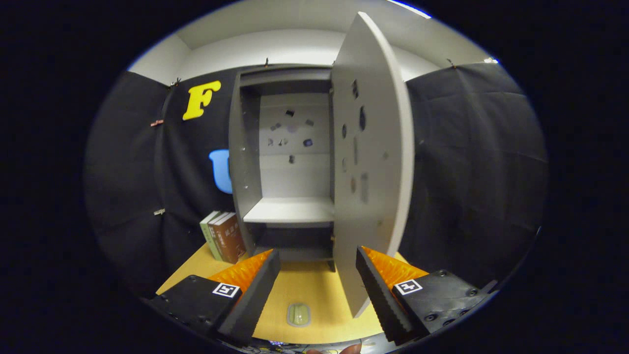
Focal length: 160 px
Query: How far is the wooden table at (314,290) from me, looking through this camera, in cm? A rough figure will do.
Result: 12
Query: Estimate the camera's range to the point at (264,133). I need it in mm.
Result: 191
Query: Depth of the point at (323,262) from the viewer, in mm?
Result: 168
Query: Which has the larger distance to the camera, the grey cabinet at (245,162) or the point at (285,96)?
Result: point at (285,96)
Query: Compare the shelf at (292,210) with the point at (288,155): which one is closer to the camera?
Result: shelf at (292,210)
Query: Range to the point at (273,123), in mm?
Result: 190
